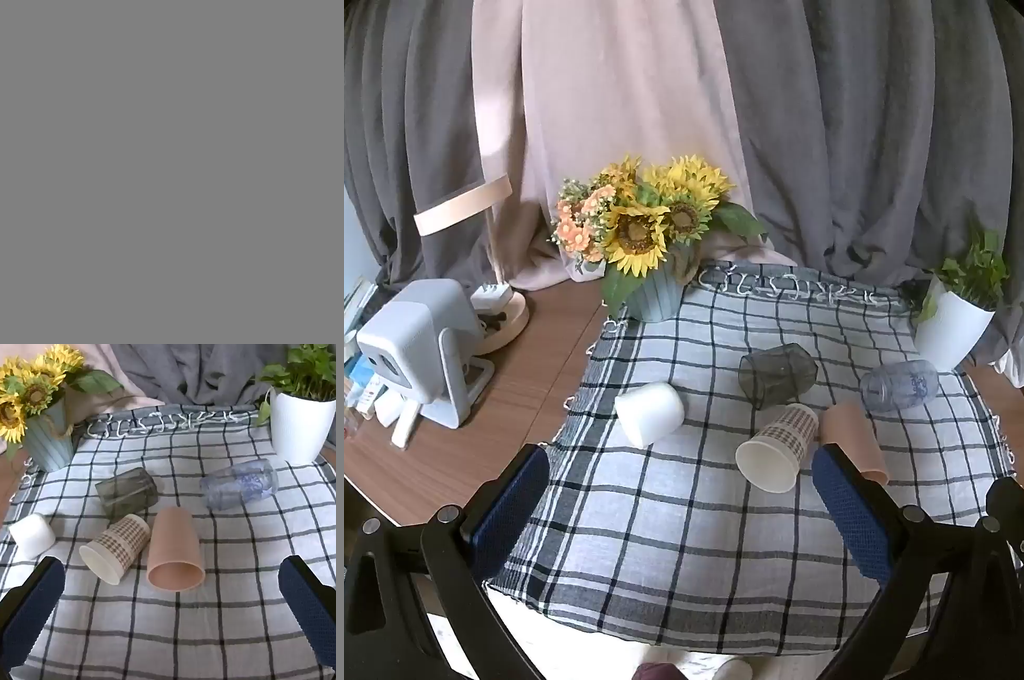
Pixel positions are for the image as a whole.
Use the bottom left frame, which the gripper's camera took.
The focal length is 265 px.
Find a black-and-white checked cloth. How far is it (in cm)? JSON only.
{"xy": [210, 638], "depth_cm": 28.6}
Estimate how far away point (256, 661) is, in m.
0.254
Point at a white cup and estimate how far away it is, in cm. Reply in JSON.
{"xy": [33, 534], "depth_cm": 38.0}
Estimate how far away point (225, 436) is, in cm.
60.5
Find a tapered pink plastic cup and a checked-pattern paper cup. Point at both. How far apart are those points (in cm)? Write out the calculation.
Tapered pink plastic cup: pixel (175, 551), depth ≈ 31.3 cm
Checked-pattern paper cup: pixel (116, 546), depth ≈ 34.0 cm
Offset in the image plane ≈ 7.8 cm
Depth offset = 34.0 - 31.3 = 2.7 cm
Total distance = √(offset in the image plane² + depth offset²) = √(7.8² + 2.7²) = 8.3 cm
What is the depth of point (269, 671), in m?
0.240
